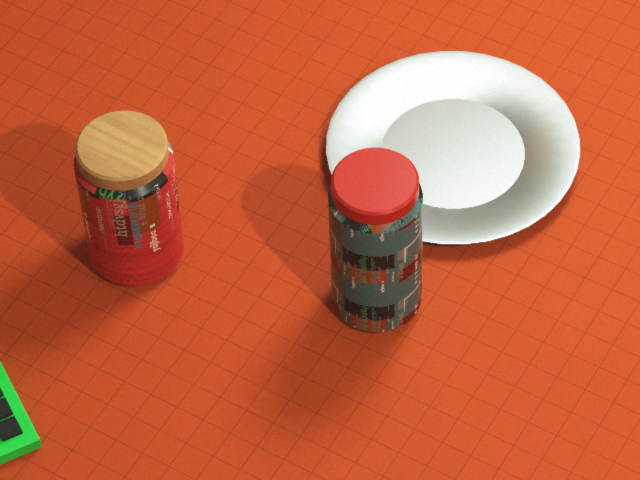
The jar at [129, 198] lies at roughly 5.6 ft from the camera.
The z-distance from the camera to the plate at [465, 140] is 6.1 ft.
Along the camera's viewing axis, the spot at [266, 298] is 5.8 ft out.
Looking through the camera, the spot at [529, 101] is about 6.2 ft away.
The range from the camera to the spot at [617, 154] is 6.1 ft.
